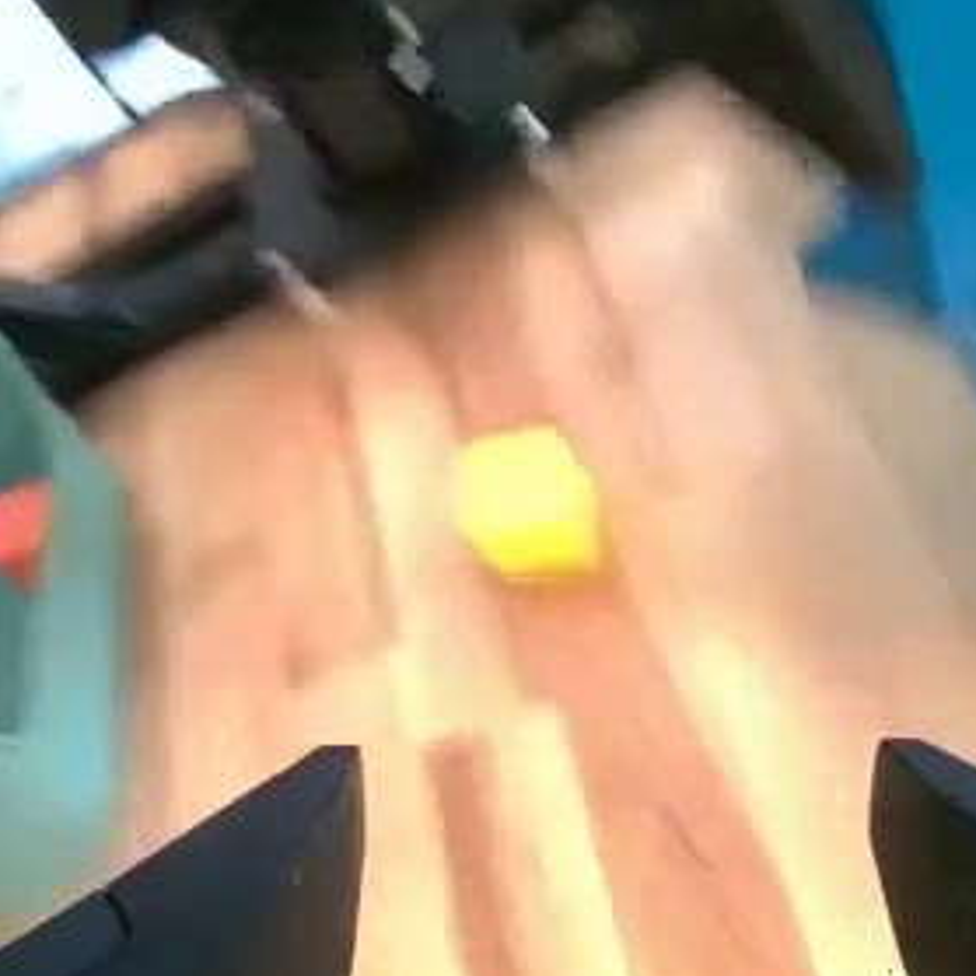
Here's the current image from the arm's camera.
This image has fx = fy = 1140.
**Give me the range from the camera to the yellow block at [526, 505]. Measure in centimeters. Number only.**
32.2

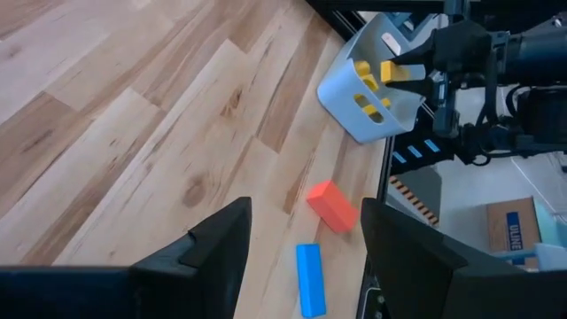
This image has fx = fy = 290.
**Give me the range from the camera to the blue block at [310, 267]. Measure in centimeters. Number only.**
32.2

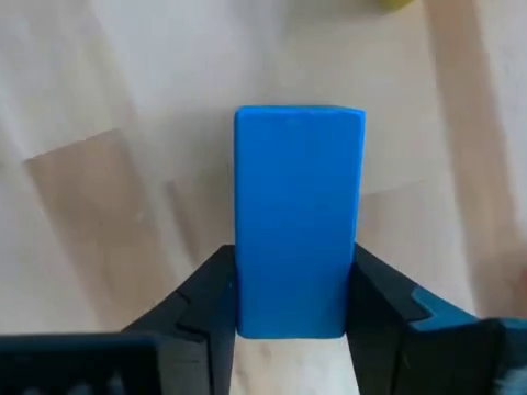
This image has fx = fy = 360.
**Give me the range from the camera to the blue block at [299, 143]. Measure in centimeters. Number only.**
8.1

